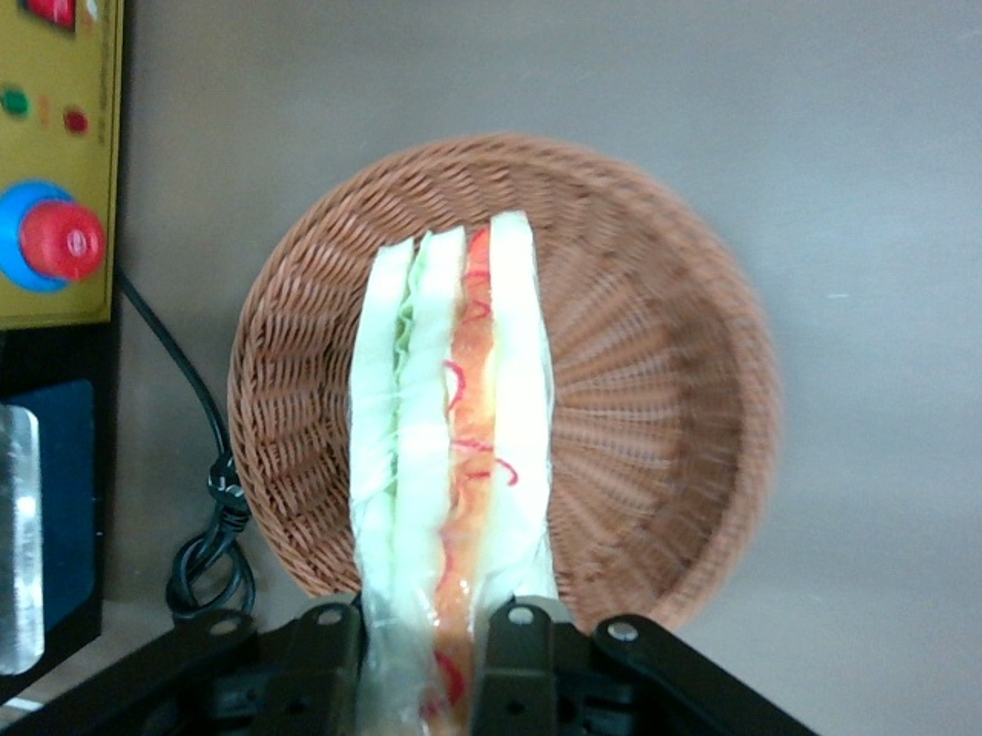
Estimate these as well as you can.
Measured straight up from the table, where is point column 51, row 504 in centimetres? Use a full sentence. Point column 51, row 504 is 7.4 cm above the table.
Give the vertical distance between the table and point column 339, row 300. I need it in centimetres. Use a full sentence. Measured up from the table, point column 339, row 300 is at 1.8 cm.
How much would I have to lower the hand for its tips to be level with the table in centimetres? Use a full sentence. To bring its tips level with the table, the hand must descend 20.6 cm.
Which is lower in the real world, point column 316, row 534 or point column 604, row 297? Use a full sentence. Of point column 316, row 534 and point column 604, row 297, point column 604, row 297 is lower.
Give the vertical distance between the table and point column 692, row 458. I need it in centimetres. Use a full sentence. Measured up from the table, point column 692, row 458 is at 2.5 cm.
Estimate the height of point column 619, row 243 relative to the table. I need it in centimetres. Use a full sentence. Measured up from the table, point column 619, row 243 is at 2.9 cm.
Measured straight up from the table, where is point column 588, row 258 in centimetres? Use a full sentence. Measured up from the table, point column 588, row 258 is at 1.7 cm.
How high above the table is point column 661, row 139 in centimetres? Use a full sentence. Point column 661, row 139 is 0.0 cm above the table.
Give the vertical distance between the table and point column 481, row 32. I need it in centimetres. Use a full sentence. Point column 481, row 32 is 0.0 cm above the table.
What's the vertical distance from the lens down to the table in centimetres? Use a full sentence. The camera is 35.7 cm above the table.
